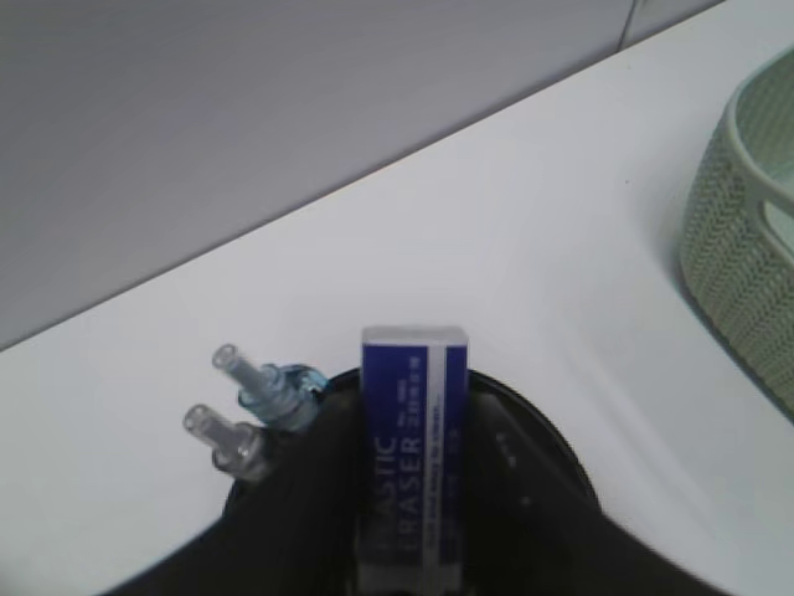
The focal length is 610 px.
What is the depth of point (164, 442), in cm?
24.1
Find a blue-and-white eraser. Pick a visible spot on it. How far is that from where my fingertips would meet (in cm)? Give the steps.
Where the fingertips would meet: pixel (410, 455), depth ~ 12.0 cm
Blue-and-white eraser: pixel (414, 369), depth ~ 10.5 cm
Forward = object depth - fingertip depth = 10.5 - 12.0 = -1.5 cm
Right of the fingertips ~ 0.0 cm
Down from the fingertips ~ -1.9 cm
Distance = sqrt(forward**2 + right**2 + down**2) = sqrt((-1.5)**2 + 0.0**2 + (-1.9)**2) = 2.4 cm
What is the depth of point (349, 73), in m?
0.249
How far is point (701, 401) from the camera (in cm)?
24.1
